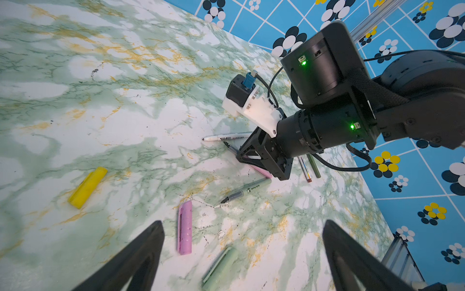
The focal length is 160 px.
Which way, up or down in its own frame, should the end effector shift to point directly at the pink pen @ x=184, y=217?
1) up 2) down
2) down
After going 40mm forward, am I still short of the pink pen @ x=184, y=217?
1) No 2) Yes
2) Yes
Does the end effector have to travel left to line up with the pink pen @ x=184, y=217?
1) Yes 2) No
1) Yes
